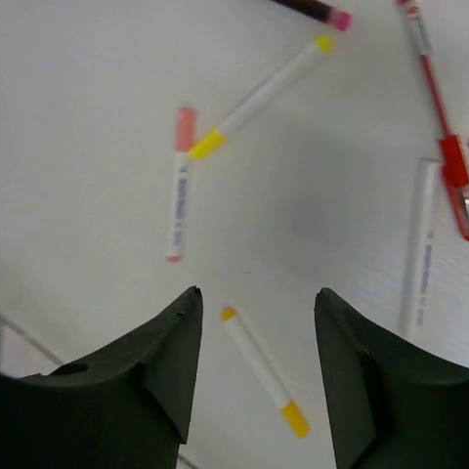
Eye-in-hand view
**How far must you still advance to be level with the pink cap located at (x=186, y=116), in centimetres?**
17 centimetres.

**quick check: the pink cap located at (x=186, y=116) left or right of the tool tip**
Left.

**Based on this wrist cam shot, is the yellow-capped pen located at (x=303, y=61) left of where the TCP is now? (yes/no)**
No.

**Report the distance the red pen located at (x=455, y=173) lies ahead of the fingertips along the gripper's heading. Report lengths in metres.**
0.09 metres.

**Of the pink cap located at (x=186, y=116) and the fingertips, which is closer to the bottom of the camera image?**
The fingertips.

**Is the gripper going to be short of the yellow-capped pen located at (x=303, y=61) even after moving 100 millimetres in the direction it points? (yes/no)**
Yes.

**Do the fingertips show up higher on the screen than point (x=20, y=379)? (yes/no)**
Yes.

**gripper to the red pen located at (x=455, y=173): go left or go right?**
Right.

